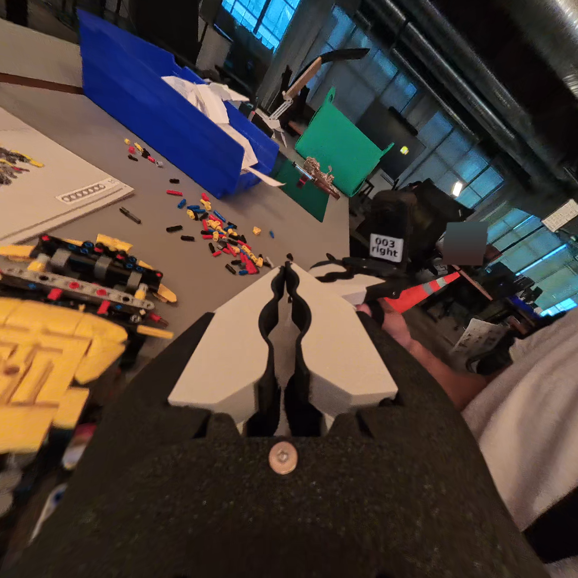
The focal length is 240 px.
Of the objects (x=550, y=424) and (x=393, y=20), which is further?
(x=393, y=20)

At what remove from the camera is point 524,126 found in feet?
12.514

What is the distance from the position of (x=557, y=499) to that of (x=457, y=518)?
262mm

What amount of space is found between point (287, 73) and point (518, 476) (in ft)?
11.532

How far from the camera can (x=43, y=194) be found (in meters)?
0.232

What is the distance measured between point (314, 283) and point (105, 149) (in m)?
0.392

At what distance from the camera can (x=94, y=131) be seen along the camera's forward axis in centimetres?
34.6

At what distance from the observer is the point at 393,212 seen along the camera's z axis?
0.259 metres

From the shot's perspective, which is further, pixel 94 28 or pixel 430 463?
pixel 94 28

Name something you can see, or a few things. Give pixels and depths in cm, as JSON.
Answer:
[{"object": "open instruction booklet", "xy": [47, 194], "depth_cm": 23.4}, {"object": "green bin", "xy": [337, 150], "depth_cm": 122.6}, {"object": "grey table", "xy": [175, 281], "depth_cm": 26.0}, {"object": "blue bin", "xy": [156, 109], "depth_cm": 37.1}]

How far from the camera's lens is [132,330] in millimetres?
167

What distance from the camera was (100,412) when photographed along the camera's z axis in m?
0.148

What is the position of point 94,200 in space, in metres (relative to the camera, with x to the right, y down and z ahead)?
(-0.211, -0.096, 0.263)

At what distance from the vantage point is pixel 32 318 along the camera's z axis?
113 mm

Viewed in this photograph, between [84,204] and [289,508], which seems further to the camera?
[84,204]

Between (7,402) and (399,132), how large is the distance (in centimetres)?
632.2

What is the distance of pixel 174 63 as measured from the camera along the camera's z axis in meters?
0.501

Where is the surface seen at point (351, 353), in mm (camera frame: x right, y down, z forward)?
(20, 21, 78)
